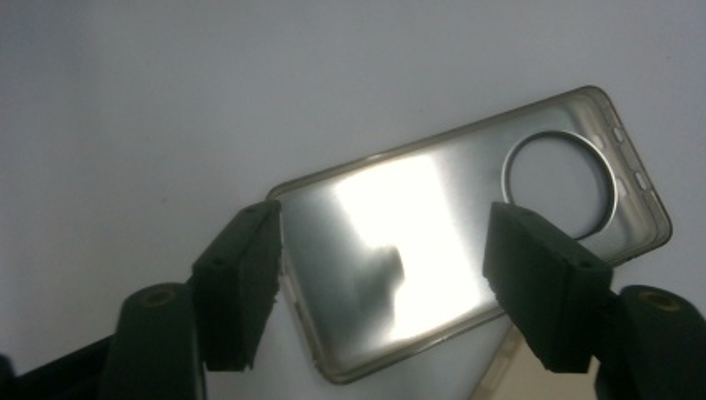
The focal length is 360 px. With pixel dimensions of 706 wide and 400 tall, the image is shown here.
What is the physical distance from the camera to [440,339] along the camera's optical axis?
150 mm

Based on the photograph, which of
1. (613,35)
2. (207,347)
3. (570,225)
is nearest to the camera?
(207,347)

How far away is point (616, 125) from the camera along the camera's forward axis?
0.585ft

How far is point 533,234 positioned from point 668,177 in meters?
0.15

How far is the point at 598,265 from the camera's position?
2.67 inches

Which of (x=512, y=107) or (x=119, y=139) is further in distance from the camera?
(x=512, y=107)

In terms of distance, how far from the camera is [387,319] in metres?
0.15

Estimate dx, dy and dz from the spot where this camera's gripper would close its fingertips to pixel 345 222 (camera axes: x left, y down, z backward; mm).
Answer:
(12, 3, -41)

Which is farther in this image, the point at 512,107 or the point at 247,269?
the point at 512,107

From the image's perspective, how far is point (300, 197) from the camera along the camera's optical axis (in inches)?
5.99

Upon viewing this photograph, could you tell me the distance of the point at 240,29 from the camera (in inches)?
6.35

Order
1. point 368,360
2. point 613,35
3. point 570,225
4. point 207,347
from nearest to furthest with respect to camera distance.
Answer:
point 207,347 < point 368,360 < point 570,225 < point 613,35

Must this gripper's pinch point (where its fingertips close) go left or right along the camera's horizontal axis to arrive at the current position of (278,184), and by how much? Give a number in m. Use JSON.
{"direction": "left", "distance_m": 0.040}

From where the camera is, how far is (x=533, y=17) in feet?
0.60

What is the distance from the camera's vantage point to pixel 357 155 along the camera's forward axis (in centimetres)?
15.9

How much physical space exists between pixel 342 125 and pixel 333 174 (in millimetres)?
22

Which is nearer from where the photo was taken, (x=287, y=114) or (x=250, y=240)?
(x=250, y=240)

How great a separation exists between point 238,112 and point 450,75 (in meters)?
0.10

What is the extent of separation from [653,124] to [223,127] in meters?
0.21

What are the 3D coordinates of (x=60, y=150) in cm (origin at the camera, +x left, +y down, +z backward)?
(11.5, -1.9, -14.2)

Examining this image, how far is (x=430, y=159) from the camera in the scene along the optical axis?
163 mm

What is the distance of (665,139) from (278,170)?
193mm

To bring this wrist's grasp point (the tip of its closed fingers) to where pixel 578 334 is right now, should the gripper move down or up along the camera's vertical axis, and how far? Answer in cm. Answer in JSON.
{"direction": "down", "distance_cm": 1.9}

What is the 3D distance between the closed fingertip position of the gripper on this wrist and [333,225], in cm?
4.3

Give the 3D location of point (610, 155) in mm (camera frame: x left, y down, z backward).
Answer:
(-126, -21, -175)

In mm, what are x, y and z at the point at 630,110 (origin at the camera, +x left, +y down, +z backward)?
(-141, -45, -182)

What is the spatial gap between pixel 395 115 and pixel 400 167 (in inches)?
0.96
